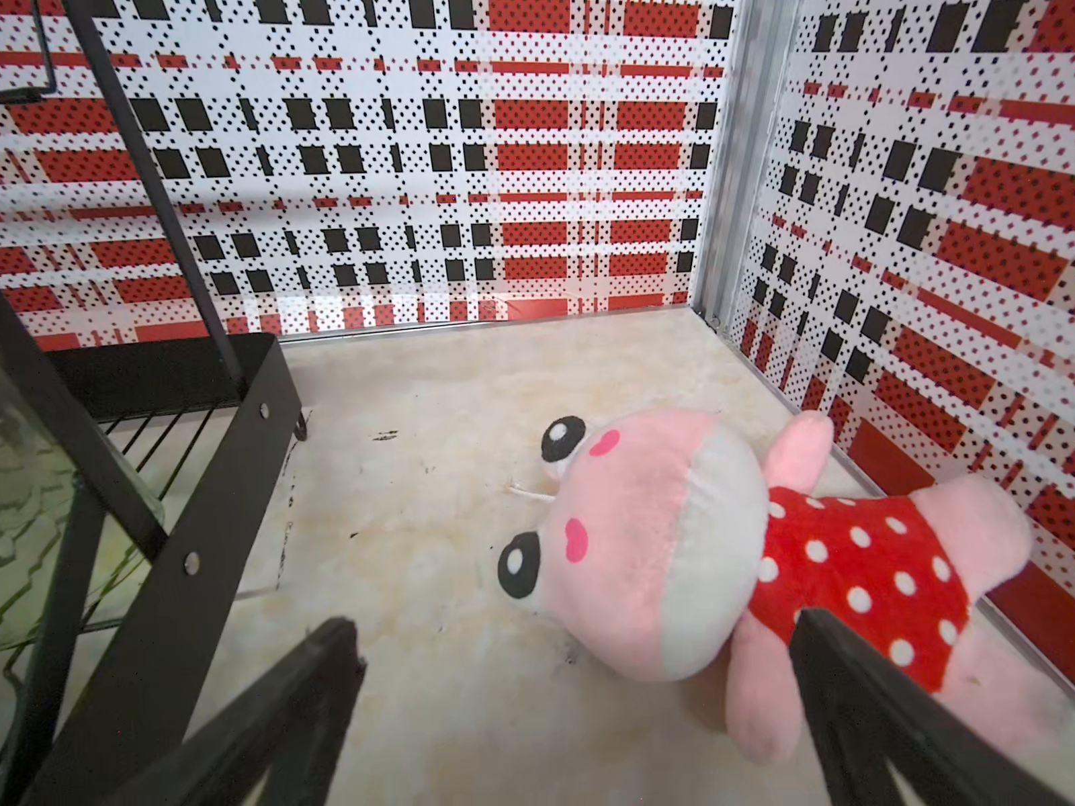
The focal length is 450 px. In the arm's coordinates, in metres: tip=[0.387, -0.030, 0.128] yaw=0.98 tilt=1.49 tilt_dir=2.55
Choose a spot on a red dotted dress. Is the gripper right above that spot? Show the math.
Red dotted dress: at (864, 567)
Where the gripper would land: below the picture
Error right in the picture ≈ 0.113 m
Error up in the picture ≈ 0.065 m
Picture right, in the arm's axes = (cos(yaw), sin(yaw)) = (cos(0.98), sin(0.98)) = (0.557, 0.830)
Picture up, in the arm's axes = (-sin(yaw), cos(yaw)) = (-0.830, 0.557)
Move = error right · picture right + error up · picture up = 0.113 · (0.557, 0.830) + 0.065 · (-0.830, 0.557) = (0.009, 0.130) m
Target = tip + move = (0.387, -0.030) + (0.009, 0.130) = (0.396, 0.100) m
Length of the move = √(0.009² + 0.130²) = 0.130 m
Lined up (within 0.02 m)? 0.130 ≥ 0.02, so no
